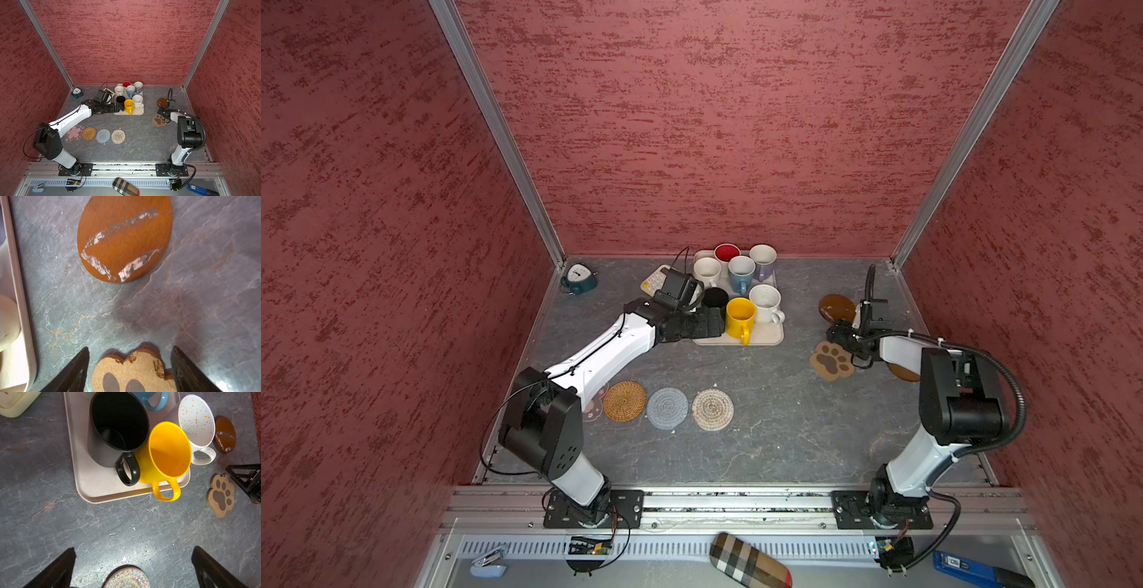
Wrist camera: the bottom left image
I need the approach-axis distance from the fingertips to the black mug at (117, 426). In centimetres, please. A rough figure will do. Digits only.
19
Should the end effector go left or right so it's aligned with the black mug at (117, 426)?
left
